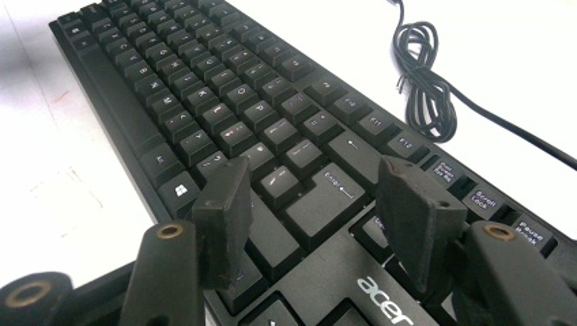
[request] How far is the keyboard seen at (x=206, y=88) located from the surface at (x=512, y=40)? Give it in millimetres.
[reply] About 237 millimetres.
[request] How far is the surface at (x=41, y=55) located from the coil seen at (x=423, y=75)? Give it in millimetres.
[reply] About 299 millimetres.
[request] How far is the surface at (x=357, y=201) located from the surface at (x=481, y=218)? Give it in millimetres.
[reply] About 50 millimetres.
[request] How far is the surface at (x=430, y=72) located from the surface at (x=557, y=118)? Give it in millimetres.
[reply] About 82 millimetres.
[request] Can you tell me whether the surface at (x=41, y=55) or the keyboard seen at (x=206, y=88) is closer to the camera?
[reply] I'd say the keyboard seen at (x=206, y=88).
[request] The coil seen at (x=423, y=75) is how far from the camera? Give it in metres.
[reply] Estimated at 0.188 metres.
